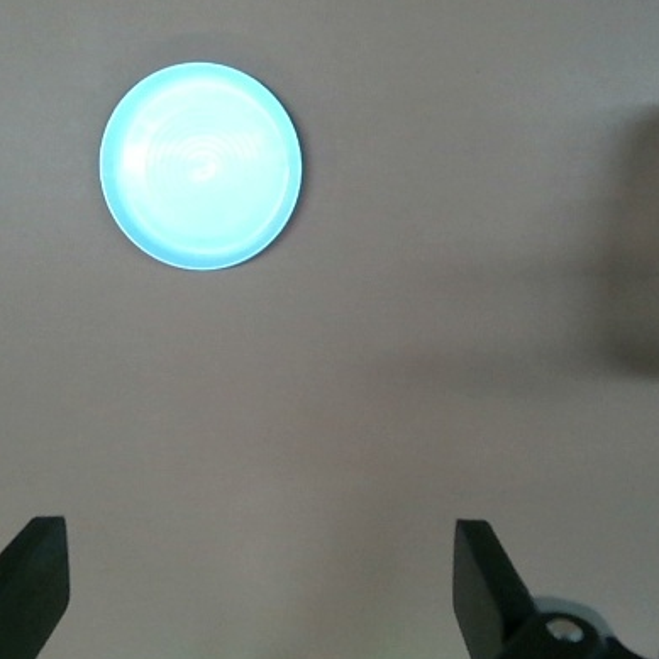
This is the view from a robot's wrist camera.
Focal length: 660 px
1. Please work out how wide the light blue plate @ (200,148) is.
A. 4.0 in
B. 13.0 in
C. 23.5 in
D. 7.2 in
D
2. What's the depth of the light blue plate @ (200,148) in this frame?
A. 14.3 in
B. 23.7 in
B
